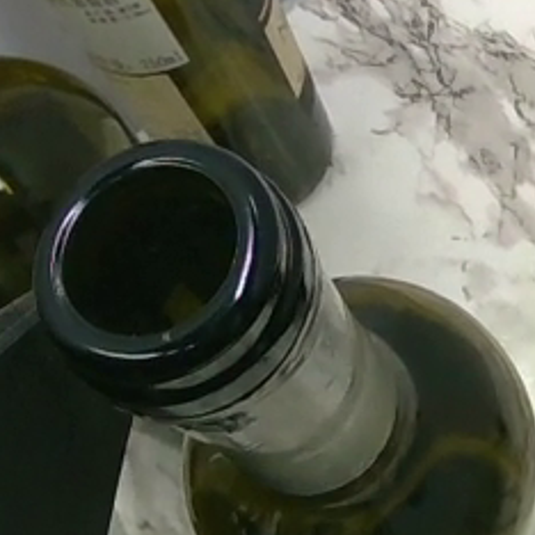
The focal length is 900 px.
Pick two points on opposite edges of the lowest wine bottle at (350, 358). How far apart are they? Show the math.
True span ≈ 6.1 cm
Opposite edges: (186, 473), (440, 297)
Apparent span = √((440 − 186)² + (473 − 297)²) = 309 px
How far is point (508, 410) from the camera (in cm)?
17.3
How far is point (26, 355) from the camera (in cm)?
9.8
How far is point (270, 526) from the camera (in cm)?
16.2
